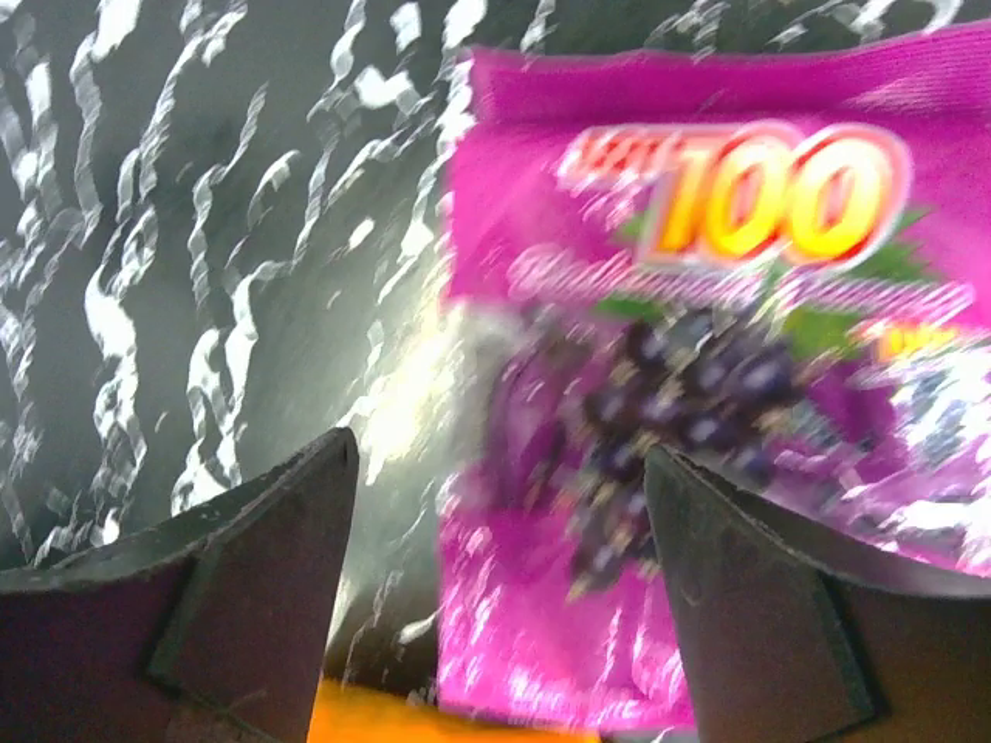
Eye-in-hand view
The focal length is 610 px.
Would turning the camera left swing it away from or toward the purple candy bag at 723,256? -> away from
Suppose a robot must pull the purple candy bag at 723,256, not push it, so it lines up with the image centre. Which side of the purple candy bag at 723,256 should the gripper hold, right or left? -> left
